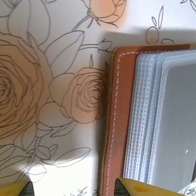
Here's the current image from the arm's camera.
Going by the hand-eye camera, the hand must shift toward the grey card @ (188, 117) up.
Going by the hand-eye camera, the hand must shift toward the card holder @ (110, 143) up.
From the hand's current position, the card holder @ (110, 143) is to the right.
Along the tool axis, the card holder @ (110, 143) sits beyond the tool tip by 1.6cm.
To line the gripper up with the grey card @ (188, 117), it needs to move 6.5cm right.
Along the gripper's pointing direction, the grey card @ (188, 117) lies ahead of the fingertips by 3.4cm.
